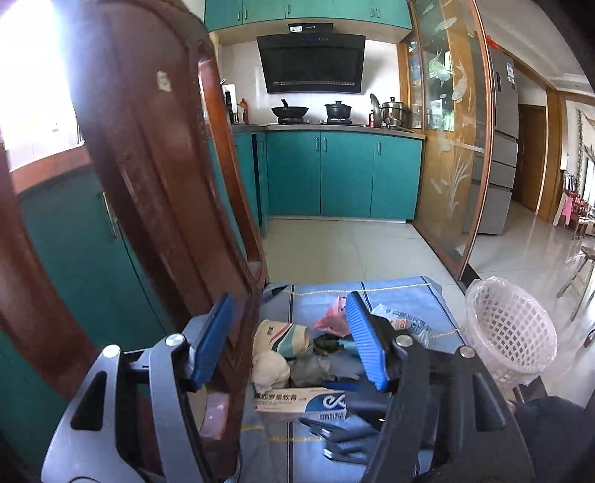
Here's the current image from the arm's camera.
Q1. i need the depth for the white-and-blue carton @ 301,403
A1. I'd say 24.5 centimeters.

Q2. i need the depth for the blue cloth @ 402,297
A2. I'd say 43.8 centimeters.

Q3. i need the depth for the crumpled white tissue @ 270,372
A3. I'd say 26.1 centimeters.

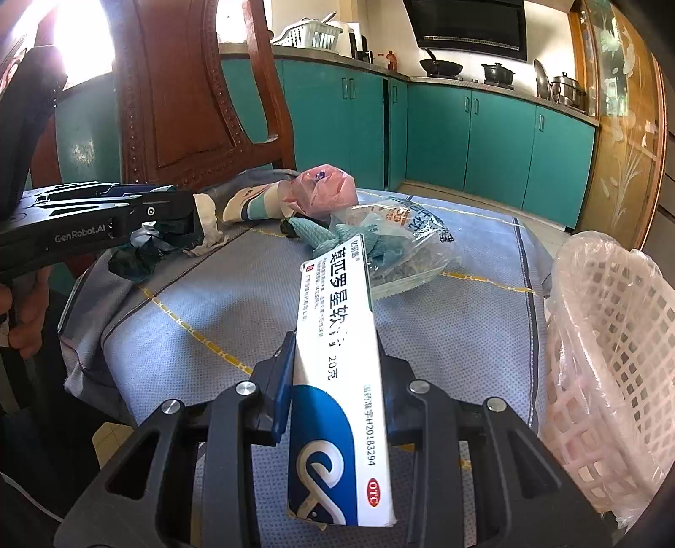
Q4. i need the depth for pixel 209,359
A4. I'd say 15.5 centimeters.

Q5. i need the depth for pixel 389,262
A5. I'd say 18.7 centimeters.

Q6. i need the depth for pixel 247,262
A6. I'd say 25.3 centimeters.

